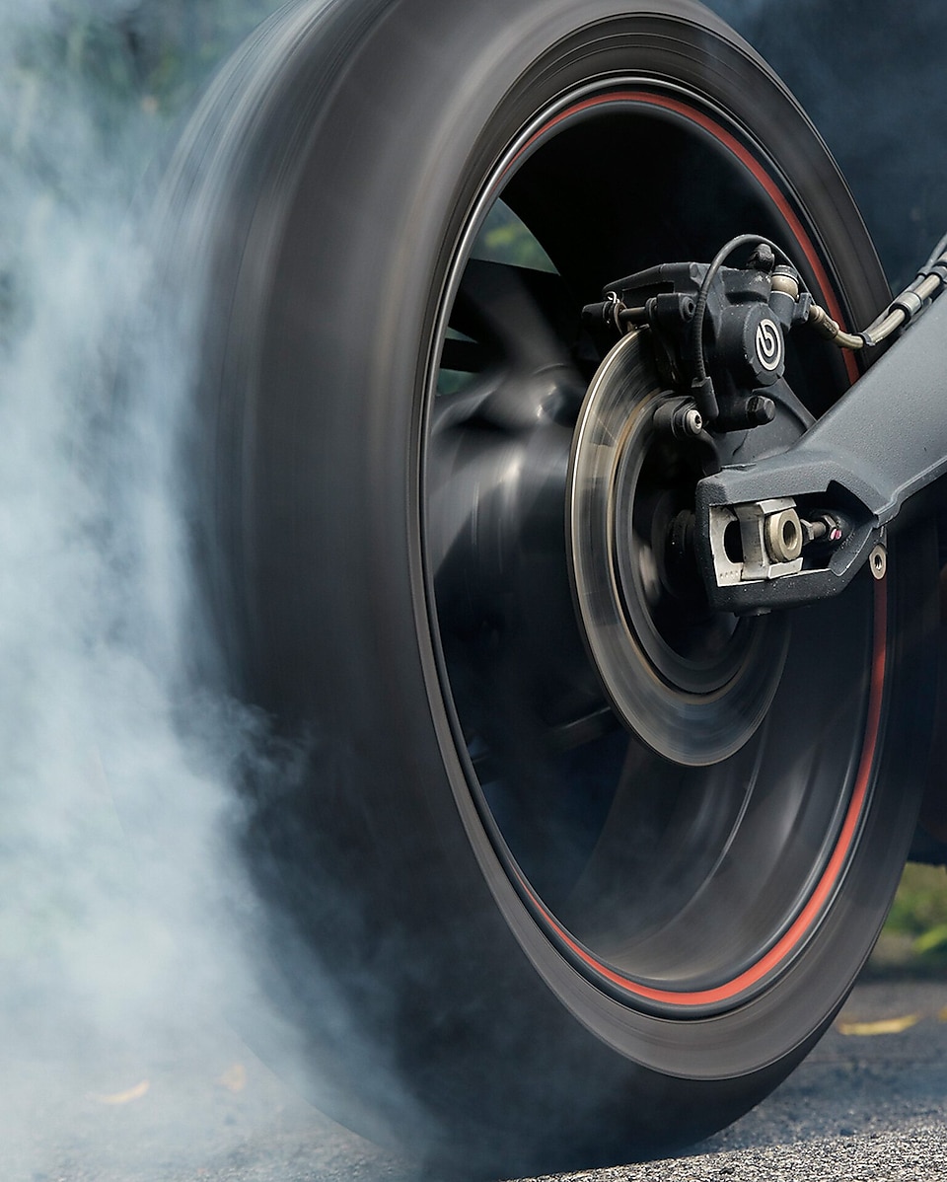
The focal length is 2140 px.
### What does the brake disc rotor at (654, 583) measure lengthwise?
Roughly 19.4 centimetres

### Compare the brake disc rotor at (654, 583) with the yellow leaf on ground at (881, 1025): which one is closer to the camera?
The brake disc rotor

